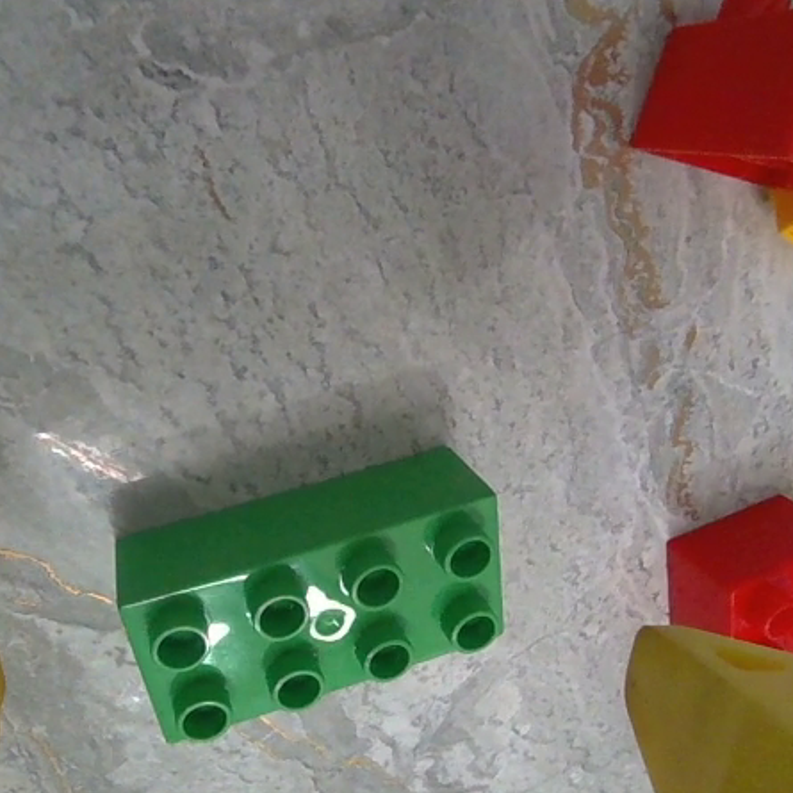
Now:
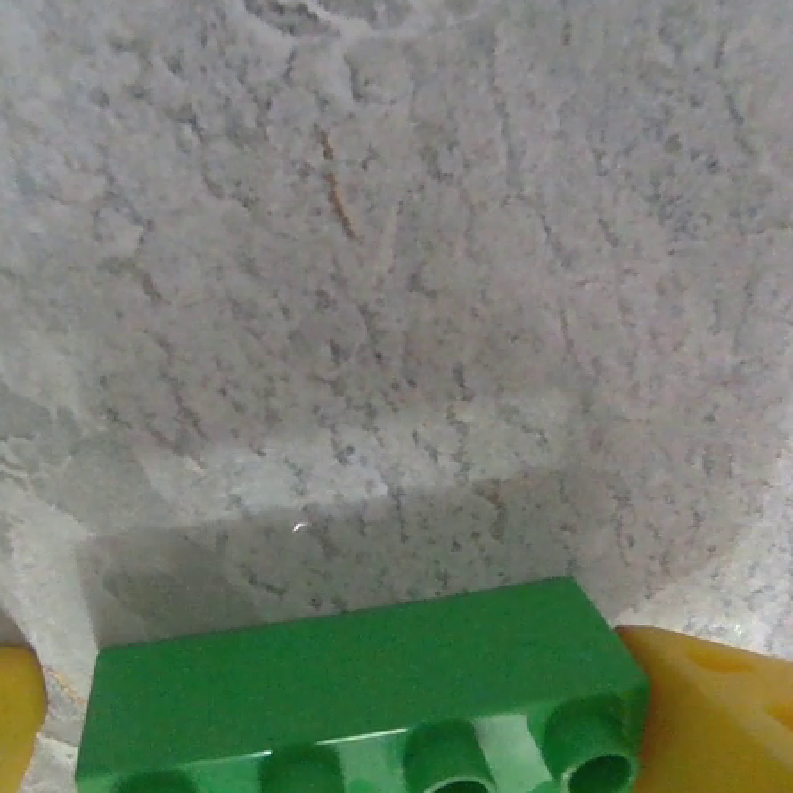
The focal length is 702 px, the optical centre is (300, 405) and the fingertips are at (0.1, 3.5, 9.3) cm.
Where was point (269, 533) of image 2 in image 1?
[193, 436]
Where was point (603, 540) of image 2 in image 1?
[434, 424]
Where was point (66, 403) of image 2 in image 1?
[40, 349]
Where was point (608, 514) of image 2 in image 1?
[434, 403]
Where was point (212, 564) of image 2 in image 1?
[154, 463]
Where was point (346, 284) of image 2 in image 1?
[228, 251]
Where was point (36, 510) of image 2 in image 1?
[23, 432]
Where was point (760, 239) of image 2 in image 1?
[501, 202]
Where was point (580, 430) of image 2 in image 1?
[403, 343]
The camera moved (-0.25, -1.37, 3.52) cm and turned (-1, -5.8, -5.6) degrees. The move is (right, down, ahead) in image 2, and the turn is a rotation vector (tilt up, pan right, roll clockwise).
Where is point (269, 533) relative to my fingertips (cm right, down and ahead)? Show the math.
Same point in image 1: (193, 436)
Lens distortion: small
Corrected for the turn = (193, 436) rotated by (1, 5.8, 5.6) degrees = (263, 416)
Disparity in y = 416 - 533 = -117 px
Pixels from centre = 416 - 405 = 11 px
Depth = (focal length × move down - pixels from centre × move ahead) / disparity = (702 × (-1.37) - 11 × 3.52) / (-117) = (-961.74 - 38.72) / (-117) = -1000.46 / (-117) = 8.6 cm
Right of the camera = (x - centre x) × depth / focal length = (269 - 300) × 8.6 / 702 = -0.4 cm
Down from the camera = (y - centre y) × depth / focal length = (533 - 405) × 8.6 / 702 = 1.6 cm
From the fingertips = (right, down, depth) - fingertips = (-0.4, 1.6, 8.6) - (0.1, 3.5, 9.3) = (-0.5, -1.9, -0.7) cm
Between the fingers? no
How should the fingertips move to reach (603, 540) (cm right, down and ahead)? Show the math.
Same point in image 1: (434, 424)
Lens distortion: small
Corrected for the turn = (434, 424) rotated by (1, 5.8, 5.6) degrees = (507, 429)
Disparity in y = 429 - 540 = -111 px
Pixels from centre = 429 - 405 = 24 px
Depth = (focal length × move down - pixels from centre × move ahead) / disparity = (702 × (-1.37) - 24 × 3.52) / (-111) = (-961.74 - 84.48) / (-111) = -1046.22 / (-111) = 9.4 cm
Right of the camera = (x - centre x) × depth / focal length = (603 - 300) × 9.4 / 702 = 4.1 cm
Down from the camera = (y - centre y) × depth / focal length = (540 - 405) × 9.4 / 702 = 1.8 cm
From the fingertips = (right, down, depth) - fingertips = (4.1, 1.8, 9.4) - (0.1, 3.5, 9.3) = (4.0, -1.7, 0.1) cm
Between the fingers? maybe
